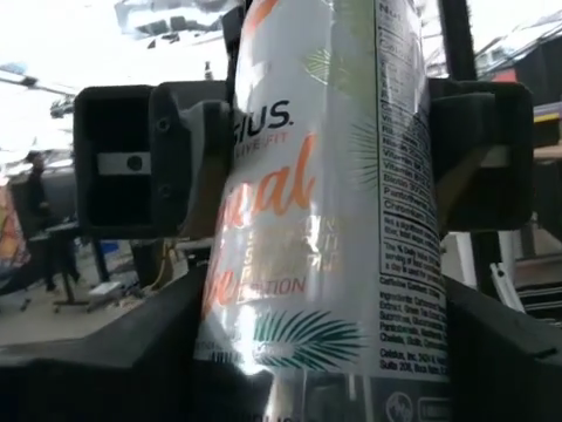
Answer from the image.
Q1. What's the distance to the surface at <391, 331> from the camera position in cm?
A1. 7 cm

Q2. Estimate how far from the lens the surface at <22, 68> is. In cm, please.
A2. 323 cm

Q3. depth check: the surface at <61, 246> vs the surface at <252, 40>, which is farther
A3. The surface at <61, 246>

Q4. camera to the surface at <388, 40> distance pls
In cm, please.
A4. 9 cm

